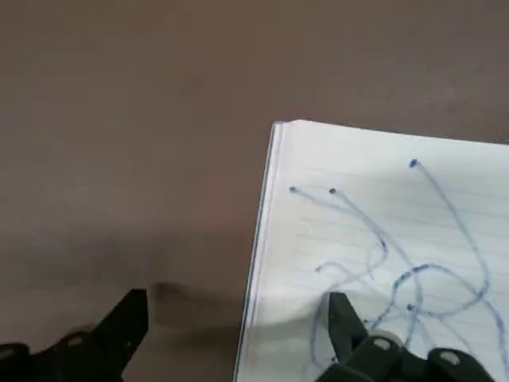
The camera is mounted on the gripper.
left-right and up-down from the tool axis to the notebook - Right by 7.2 centimetres, up by 4.0 centimetres
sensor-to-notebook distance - 14.3 centimetres
